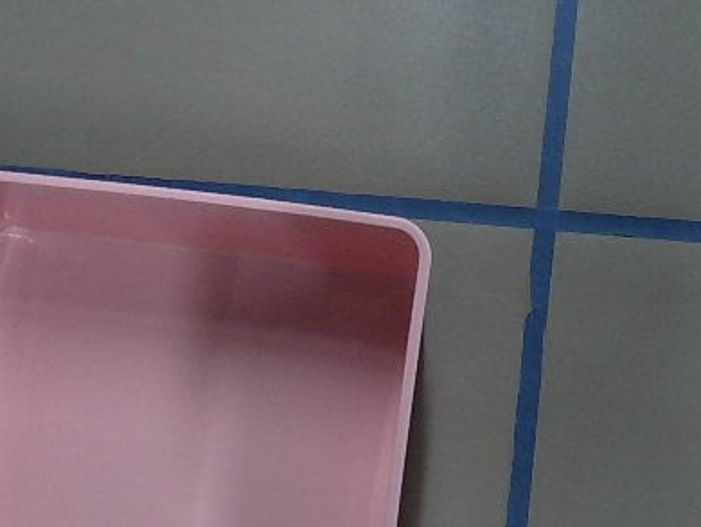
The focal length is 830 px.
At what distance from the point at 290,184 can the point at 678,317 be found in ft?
0.650

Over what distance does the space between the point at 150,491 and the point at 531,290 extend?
0.692 ft

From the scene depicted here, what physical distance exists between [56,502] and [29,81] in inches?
8.64

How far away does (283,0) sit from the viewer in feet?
1.417

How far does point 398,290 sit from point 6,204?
0.604ft

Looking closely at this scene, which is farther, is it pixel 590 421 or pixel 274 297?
pixel 274 297

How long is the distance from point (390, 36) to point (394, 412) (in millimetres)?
187

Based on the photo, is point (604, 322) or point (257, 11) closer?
point (604, 322)

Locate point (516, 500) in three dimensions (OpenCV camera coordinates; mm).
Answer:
(78, 112, 386)

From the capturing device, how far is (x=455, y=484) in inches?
15.41

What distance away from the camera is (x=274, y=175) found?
0.422m

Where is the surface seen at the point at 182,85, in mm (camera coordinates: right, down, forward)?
(-87, -92, 435)

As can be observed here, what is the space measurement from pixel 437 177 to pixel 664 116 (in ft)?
0.366

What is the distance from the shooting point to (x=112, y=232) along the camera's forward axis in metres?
0.413

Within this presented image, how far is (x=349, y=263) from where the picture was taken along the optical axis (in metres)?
0.396

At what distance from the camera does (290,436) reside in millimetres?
403

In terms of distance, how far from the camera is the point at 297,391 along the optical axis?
0.405 meters

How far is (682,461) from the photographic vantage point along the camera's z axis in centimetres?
37.8

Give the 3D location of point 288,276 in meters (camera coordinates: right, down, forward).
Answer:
(-0.031, 0.006, 0.411)

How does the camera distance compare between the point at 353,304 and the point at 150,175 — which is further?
the point at 150,175

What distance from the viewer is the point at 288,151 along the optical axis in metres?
0.422
